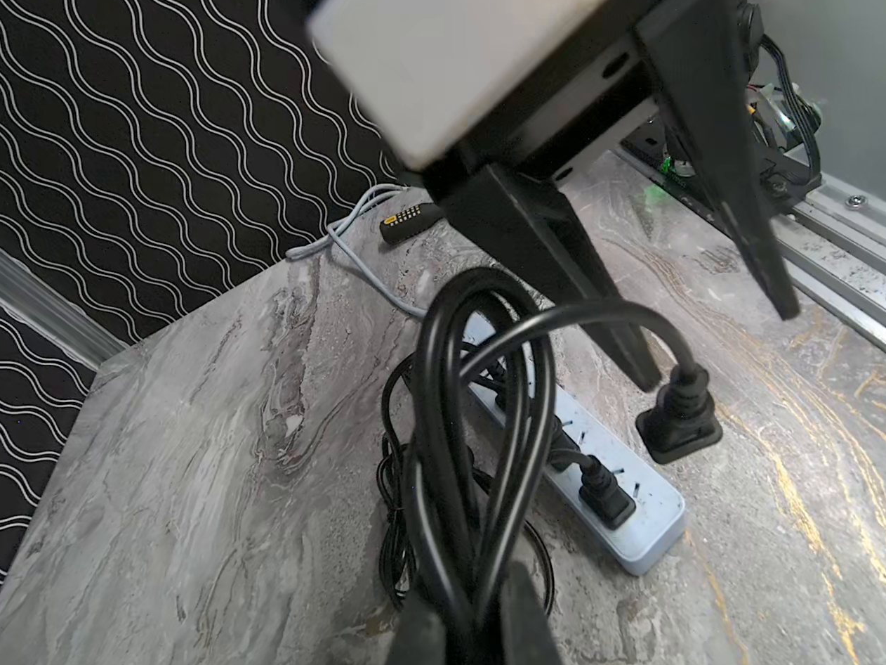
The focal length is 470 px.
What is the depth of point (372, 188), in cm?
67.0
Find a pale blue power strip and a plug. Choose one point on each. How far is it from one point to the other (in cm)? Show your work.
Pale blue power strip: pixel (646, 534), depth ≈ 23.5 cm
Plug: pixel (604, 496), depth ≈ 23.7 cm
Difference across the image ≈ 2.7 cm
Depth difference = 23.7 - 23.5 = 0.2 cm
Straight-line distance = sqrt(difference across the image^2 + depth difference^2) = sqrt(2.7^2 + 0.2^2) = 2.7 cm
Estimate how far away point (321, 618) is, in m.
0.299
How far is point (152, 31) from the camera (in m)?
0.524
